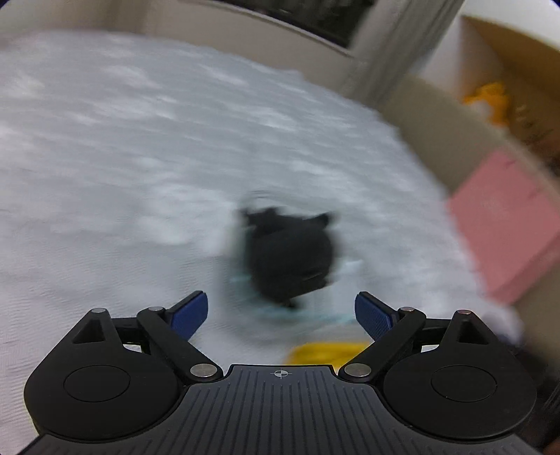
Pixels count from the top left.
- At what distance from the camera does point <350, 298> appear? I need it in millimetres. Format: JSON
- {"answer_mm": 287}
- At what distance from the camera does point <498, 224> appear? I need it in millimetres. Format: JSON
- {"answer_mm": 462}
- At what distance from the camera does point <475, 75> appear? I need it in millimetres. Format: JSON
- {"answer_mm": 1028}
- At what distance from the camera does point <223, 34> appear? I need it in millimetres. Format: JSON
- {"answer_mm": 1506}
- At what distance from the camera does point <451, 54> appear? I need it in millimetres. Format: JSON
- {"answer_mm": 984}
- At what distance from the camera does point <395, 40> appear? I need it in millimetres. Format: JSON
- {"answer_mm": 1452}
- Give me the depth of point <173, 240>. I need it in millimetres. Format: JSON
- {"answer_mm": 245}
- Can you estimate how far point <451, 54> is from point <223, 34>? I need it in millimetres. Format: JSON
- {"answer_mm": 1554}
